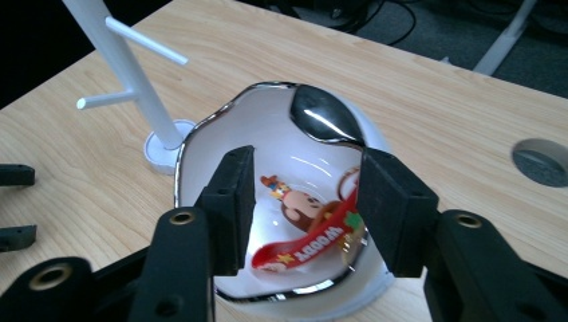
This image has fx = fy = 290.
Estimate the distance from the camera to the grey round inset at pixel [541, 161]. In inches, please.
10.0 inches
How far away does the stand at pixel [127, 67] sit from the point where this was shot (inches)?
8.2 inches
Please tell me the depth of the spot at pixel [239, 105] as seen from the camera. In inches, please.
7.5 inches
